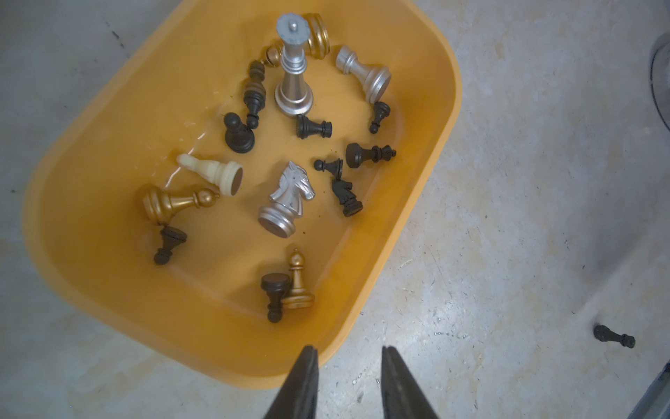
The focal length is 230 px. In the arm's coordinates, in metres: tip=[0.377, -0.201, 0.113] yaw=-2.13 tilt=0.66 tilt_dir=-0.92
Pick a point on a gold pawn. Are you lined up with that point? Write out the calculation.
Gold pawn: at (298, 299)
Where the gripper would land if lowered straight down: (312, 307)
Gap right in the image ≈ -0.010 m
Gap up in the image ≈ 0.005 m
Image right, in the arm's axes = (cos(yaw), sin(yaw)) = (cos(-2.13), sin(-2.13)) = (-0.531, -0.848)
Image up, in the arm's axes = (-sin(yaw), cos(yaw)) = (0.848, -0.531)
Move = gap right * image right + gap up * image up = -0.010 * (-0.531, -0.848) + 0.005 * (0.848, -0.531) = (0.010, 0.006) m
Target = tip + move = (0.377, -0.201) + (0.010, 0.006) = (0.387, -0.195) m
Distance to move = sqrt(0.010^2 + 0.006^2) = 0.012 m
Lined up (within 0.02 m)? 0.012 < 0.02, so yes
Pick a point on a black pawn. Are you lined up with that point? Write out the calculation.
Black pawn: at (173, 236)
Where the gripper would land if lowered straight down: (312, 307)
Gap right in the image ≈ -0.095 m
Gap up in the image ≈ 0.047 m
Image right, in the arm's axes = (cos(yaw), sin(yaw)) = (cos(-2.13), sin(-2.13)) = (-0.531, -0.848)
Image up, in the arm's axes = (-sin(yaw), cos(yaw)) = (0.848, -0.531)
Move = gap right * image right + gap up * image up = -0.095 * (-0.531, -0.848) + 0.047 * (0.848, -0.531) = (0.090, 0.056) m
Target = tip + move = (0.377, -0.201) + (0.090, 0.056) = (0.467, -0.145) m
Distance to move = sqrt(0.090^2 + 0.056^2) = 0.106 m
Lined up (within 0.02 m)? 0.106 >= 0.02, so no
